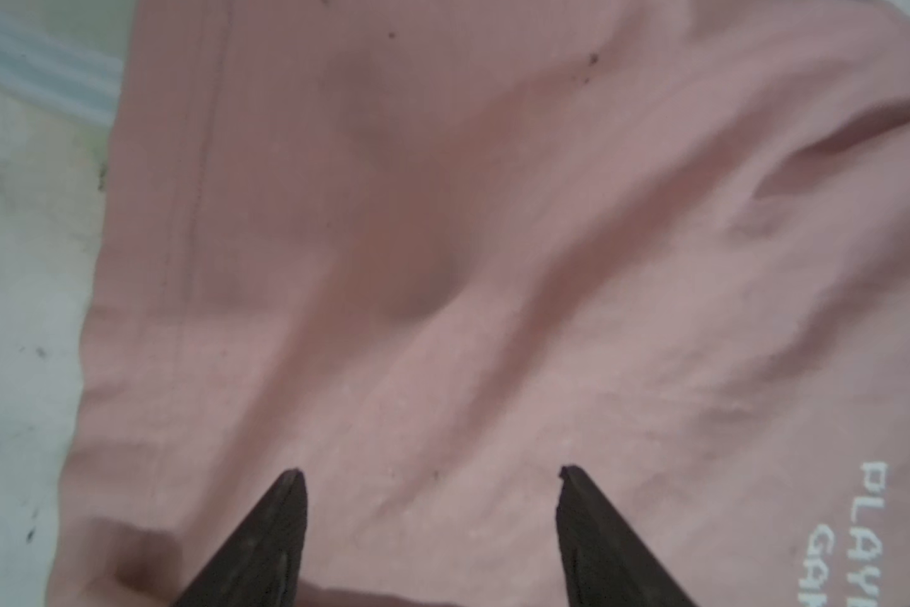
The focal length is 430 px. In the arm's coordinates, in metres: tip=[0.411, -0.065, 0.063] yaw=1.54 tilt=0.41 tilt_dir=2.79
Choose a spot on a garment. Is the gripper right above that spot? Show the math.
Garment: at (544, 198)
Going straight down, the gripper lands at: (411, 406)
Offset right in the image ≈ 0.044 m
Offset up in the image ≈ 0.064 m
Image right, in the arm's axes = (cos(yaw), sin(yaw)) = (cos(1.54), sin(1.54)) = (0.031, 1.000)
Image up, in the arm's axes = (-sin(yaw), cos(yaw)) = (-1.000, 0.031)
Move = offset right × image right + offset up × image up = 0.044 × (0.031, 1.000) + 0.064 × (-1.000, 0.031) = (-0.063, 0.046) m
New position = tip + move = (0.411, -0.065) + (-0.063, 0.046) = (0.348, -0.019) m
Distance to move = √((-0.063)² + 0.046²) = 0.078 m
Lined up (within 0.02 m)? 0.078 ≥ 0.02, so no
